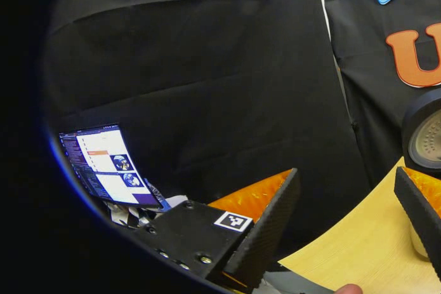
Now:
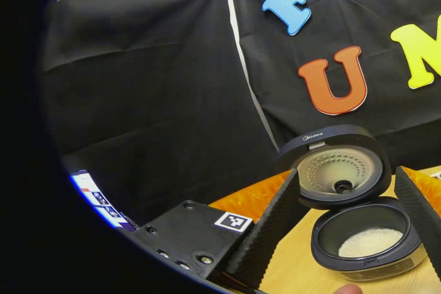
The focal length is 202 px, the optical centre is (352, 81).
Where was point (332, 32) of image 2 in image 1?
[424, 7]
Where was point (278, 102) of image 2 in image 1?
[361, 68]
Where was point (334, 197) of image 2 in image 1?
[439, 164]
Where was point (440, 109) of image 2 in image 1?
out of view
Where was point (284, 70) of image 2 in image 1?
[371, 36]
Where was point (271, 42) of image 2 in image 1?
[359, 9]
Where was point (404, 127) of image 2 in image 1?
out of view
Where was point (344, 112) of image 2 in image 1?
[428, 86]
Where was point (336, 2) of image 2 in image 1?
out of view
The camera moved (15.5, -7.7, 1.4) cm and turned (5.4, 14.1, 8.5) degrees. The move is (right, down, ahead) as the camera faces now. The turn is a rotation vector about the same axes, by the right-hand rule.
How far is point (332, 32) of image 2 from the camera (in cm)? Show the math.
Match in image 1: (424, 7)
Lens distortion: too large to triangulate
Depth ≈ 87.6 cm
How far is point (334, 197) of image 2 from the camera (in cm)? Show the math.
Match in image 1: (439, 164)
Lens distortion: too large to triangulate
Depth ≈ 35.7 cm
